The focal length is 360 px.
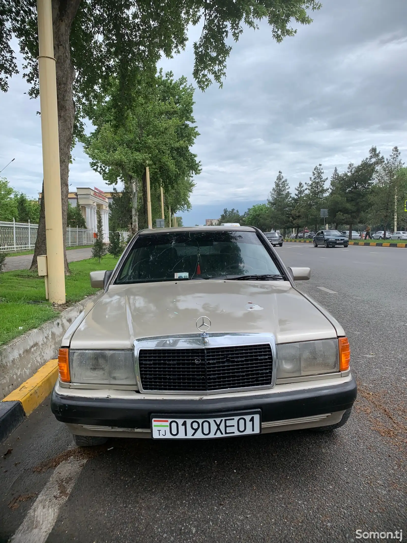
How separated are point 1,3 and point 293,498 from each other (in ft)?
40.0

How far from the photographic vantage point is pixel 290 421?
204 centimetres

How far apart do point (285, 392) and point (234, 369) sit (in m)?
0.31

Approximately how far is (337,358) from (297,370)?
0.26m

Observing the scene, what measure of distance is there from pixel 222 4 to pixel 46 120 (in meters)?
6.84

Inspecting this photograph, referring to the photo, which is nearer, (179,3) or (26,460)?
(26,460)

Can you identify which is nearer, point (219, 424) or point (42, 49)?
point (219, 424)

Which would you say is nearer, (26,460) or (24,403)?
(26,460)

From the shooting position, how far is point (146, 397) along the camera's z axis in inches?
79.2

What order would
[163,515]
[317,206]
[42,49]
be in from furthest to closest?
[317,206] → [42,49] → [163,515]

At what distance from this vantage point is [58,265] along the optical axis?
5.59 m

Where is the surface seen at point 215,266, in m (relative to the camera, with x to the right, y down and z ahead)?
(0.11, -0.05, 3.35)

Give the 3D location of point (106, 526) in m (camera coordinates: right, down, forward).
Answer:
(-0.47, 1.23, 1.75)

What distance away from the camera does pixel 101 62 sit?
11.3 m

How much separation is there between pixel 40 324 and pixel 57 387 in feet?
7.65

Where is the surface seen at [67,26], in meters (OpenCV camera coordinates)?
(-2.91, -5.26, 7.78)

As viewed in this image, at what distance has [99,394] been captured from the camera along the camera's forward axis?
206 cm

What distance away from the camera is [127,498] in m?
1.95

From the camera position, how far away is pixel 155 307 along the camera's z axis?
244 centimetres

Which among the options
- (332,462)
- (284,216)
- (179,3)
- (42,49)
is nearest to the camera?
(332,462)

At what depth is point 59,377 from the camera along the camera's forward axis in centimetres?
219

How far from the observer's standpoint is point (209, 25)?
400 inches

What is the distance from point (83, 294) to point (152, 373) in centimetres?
509
